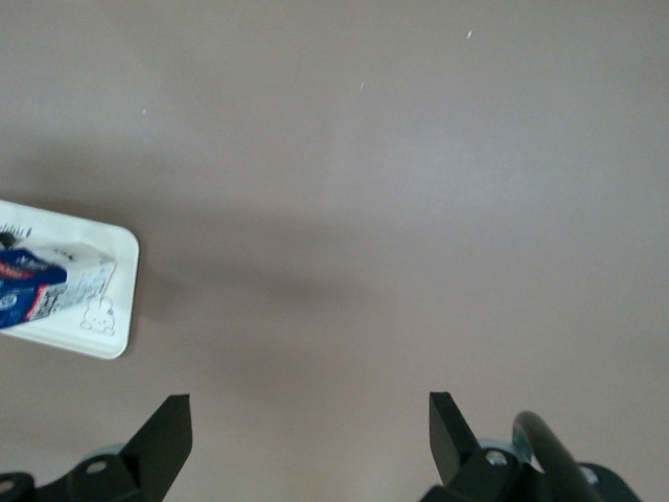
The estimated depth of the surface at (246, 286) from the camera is 63 cm.
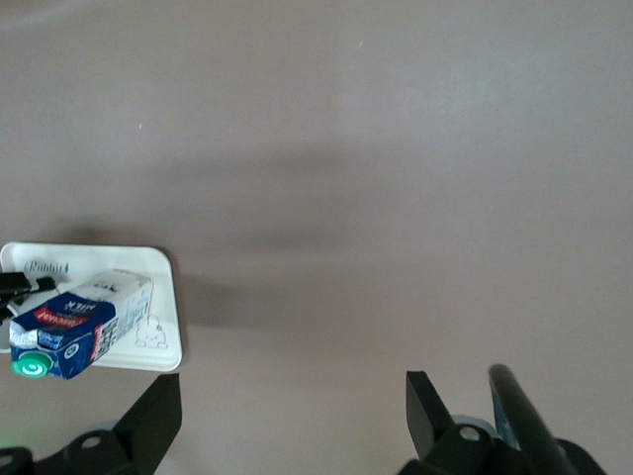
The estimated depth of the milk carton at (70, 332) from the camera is 44 cm.
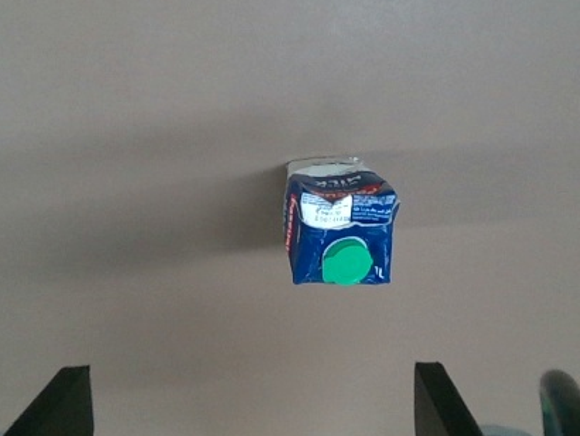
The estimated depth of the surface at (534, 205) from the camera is 57 cm.
